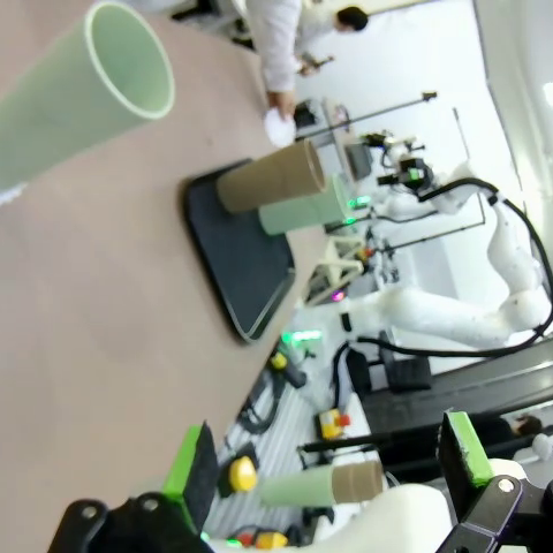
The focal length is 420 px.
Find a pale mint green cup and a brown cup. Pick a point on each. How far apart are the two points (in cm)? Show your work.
Pale mint green cup: at (101, 81), depth ≈ 19.0 cm
Brown cup: at (288, 173), depth ≈ 59.3 cm
Gap across the image ≈ 10.8 cm
Depth gap = 59.3 - 19.0 = 40.3 cm
Straight-line distance = sqrt(gap across the image^2 + depth gap^2) = sqrt(10.8^2 + 40.3^2) = 41.7 cm
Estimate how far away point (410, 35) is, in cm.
304.4
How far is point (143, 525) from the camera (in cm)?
8.2
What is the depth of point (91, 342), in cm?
34.4
